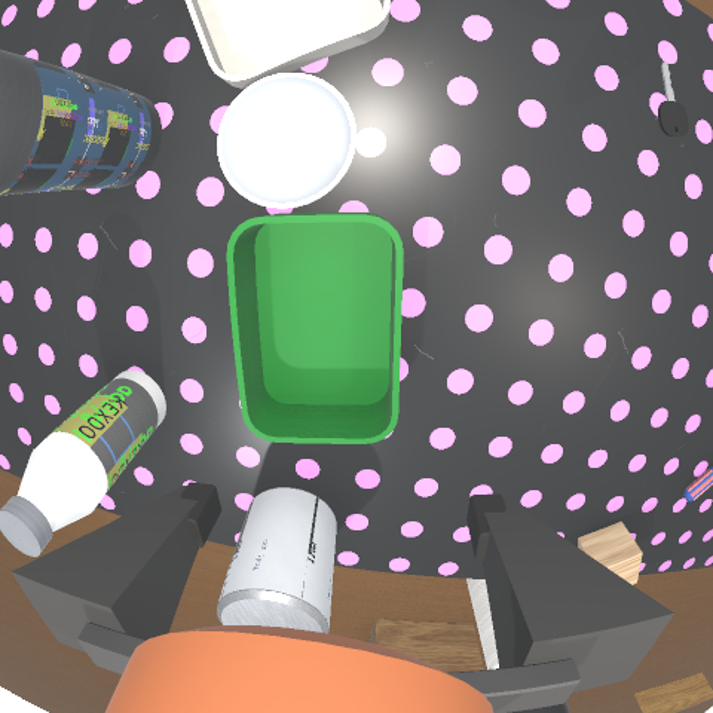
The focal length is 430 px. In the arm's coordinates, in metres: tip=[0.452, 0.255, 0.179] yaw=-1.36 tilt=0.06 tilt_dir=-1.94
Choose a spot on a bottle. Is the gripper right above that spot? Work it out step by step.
Bottle: at (82, 461)
Where the gripper would land: (356, 329)
Offset right in the image ≈ -0.150 m
Offset up in the image ≈ -0.041 m
Image right, in the arm's axes = (cos(yaw), sin(yaw)) = (cos(-1.36), sin(-1.36)) = (0.209, -0.978)
Image up, in the arm's axes = (-sin(yaw), cos(yaw)) = (0.978, 0.209)
Move = offset right × image right + offset up × image up = -0.150 × (0.209, -0.978) + (-0.041) × (0.978, 0.209) = (-0.071, 0.138) m
Target = tip + move = (0.452, 0.255) + (-0.071, 0.138) = (0.381, 0.393) m
Distance to move = √((-0.071)² + 0.138²) = 0.155 m
Lined up (within 0.02 m)? 0.155 ≥ 0.02, so no
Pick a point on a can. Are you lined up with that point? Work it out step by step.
Can: at (282, 563)
Where the gripper would land: (356, 329)
Offset right in the image ≈ -0.048 m
Offset up in the image ≈ -0.127 m
Image right, in the arm's axes = (cos(yaw), sin(yaw)) = (cos(-1.36), sin(-1.36)) = (0.209, -0.978)
Image up, in the arm's axes = (-sin(yaw), cos(yaw)) = (0.978, 0.209)
Move = offset right × image right + offset up × image up = -0.048 × (0.209, -0.978) + (-0.127) × (0.978, 0.209) = (-0.134, 0.020) m
Target = tip + move = (0.452, 0.255) + (-0.134, 0.020) = (0.318, 0.275) m
Distance to move = √((-0.134)² + 0.020²) = 0.135 m
Lined up (within 0.02 m)? 0.135 ≥ 0.02, so no
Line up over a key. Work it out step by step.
Key: at (672, 110)
Where the gripper would land: (356, 329)
Offset right in the image ≈ 0.216 m
Offset up in the image ≈ 0.170 m
Image right, in the arm's axes = (cos(yaw), sin(yaw)) = (cos(-1.36), sin(-1.36)) = (0.209, -0.978)
Image up, in the arm's axes = (-sin(yaw), cos(yaw)) = (0.978, 0.209)
Move = offset right × image right + offset up × image up = 0.216 × (0.209, -0.978) + 0.170 × (0.978, 0.209) = (0.211, -0.176) m
Target = tip + move = (0.452, 0.255) + (0.211, -0.176) = (0.663, 0.079) m
Distance to move = √(0.211² + (-0.176)²) = 0.275 m
Lined up before moving (within 0.02 m)? 0.275 ≥ 0.02, so no
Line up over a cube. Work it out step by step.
Cube: at (614, 550)
Where the gripper would land: (356, 329)
Offset right in the image ≈ 0.227 m
Offset up in the image ≈ -0.196 m
Image right, in the arm's axes = (cos(yaw), sin(yaw)) = (cos(-1.36), sin(-1.36)) = (0.209, -0.978)
Image up, in the arm's axes = (-sin(yaw), cos(yaw)) = (0.978, 0.209)
Move = offset right × image right + offset up × image up = 0.227 × (0.209, -0.978) + (-0.196) × (0.978, 0.209) = (-0.144, -0.263) m
Target = tip + move = (0.452, 0.255) + (-0.144, -0.263) = (0.308, -0.008) m
Distance to move = √((-0.144)² + (-0.263)²) = 0.300 m
Lined up before moving (within 0.02 m)? 0.300 ≥ 0.02, so no
